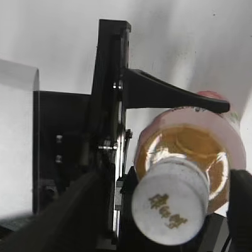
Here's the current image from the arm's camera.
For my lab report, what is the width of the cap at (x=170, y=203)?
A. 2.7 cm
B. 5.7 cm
A

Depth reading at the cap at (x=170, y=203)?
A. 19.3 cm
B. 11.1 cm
B

